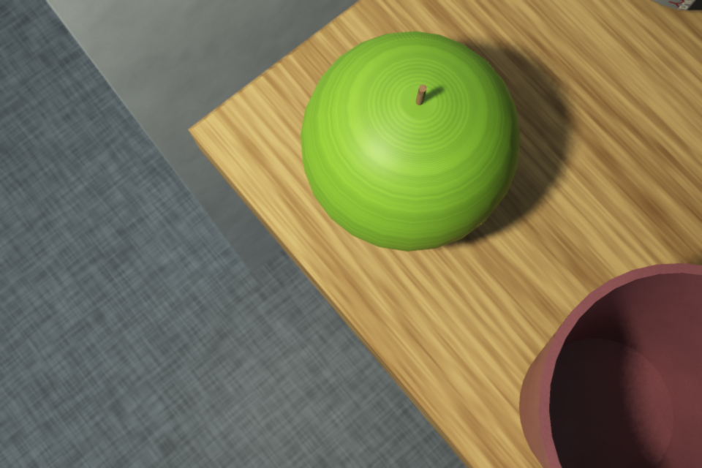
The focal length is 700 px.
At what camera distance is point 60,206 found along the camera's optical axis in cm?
114.0

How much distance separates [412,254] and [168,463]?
88.3 centimetres

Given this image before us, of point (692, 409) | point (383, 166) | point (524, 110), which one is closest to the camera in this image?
point (383, 166)

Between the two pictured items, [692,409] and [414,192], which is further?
[692,409]

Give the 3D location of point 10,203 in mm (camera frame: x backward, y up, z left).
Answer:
(-1141, 50, 558)

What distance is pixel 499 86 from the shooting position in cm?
24.1

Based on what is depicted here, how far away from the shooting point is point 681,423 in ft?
0.877

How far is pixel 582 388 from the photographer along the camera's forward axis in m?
0.275

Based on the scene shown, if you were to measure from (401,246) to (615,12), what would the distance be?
0.530ft

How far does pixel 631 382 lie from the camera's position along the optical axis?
27.6cm

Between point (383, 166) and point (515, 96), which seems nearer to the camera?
point (383, 166)

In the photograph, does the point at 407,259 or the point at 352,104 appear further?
the point at 407,259

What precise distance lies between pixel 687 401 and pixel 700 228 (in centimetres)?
7.5

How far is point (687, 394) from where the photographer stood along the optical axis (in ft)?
0.868

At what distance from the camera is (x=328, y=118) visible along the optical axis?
0.774 feet

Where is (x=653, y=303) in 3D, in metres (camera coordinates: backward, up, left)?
(-0.237, -0.024, -0.103)

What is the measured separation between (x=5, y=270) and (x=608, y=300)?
1.096 m

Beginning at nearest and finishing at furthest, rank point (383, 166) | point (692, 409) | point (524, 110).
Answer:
point (383, 166), point (692, 409), point (524, 110)

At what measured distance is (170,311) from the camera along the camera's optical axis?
3.616ft

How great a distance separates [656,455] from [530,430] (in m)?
0.071

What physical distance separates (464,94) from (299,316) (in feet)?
2.949

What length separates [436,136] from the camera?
0.225 meters

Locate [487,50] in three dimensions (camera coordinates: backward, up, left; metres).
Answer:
(-0.313, 0.082, -0.061)
